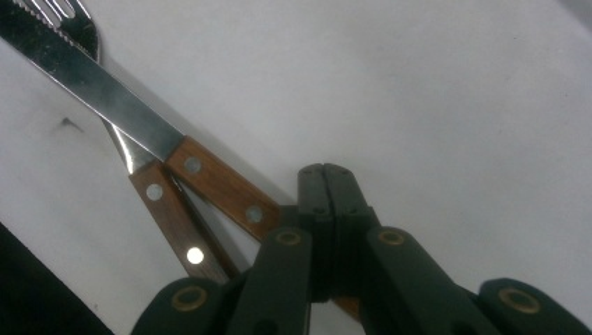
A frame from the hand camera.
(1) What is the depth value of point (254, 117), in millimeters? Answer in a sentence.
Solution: The depth of point (254, 117) is 119 mm.
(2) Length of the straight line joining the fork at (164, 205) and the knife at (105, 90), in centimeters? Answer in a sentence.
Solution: The segment joining the fork at (164, 205) and the knife at (105, 90) has a length of 4.9 cm.
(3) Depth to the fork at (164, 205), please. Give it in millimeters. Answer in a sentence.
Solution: Measured from the camera, the fork at (164, 205) is 109 mm away.
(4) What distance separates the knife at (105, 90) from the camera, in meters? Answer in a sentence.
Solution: In this image, the depth of the knife at (105, 90) is roughly 0.112 m.
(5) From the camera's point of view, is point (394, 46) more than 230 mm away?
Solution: Nope
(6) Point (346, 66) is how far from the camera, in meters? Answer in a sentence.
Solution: In this image, the depth of point (346, 66) is roughly 0.119 m.
